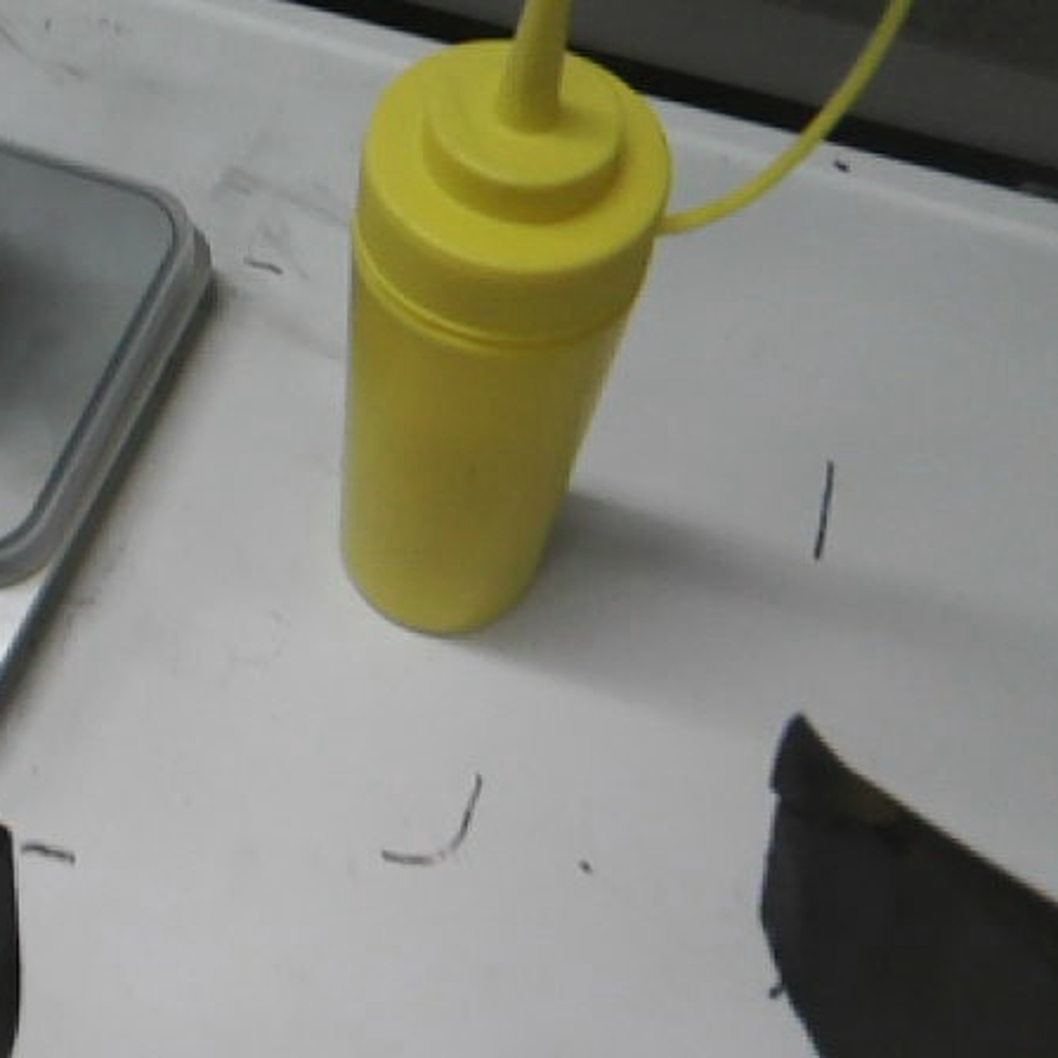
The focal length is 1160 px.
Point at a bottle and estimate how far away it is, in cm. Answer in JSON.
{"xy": [516, 166], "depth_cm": 21.3}
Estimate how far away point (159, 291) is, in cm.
36.9
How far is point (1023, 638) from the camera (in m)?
0.364
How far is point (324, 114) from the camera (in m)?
0.461
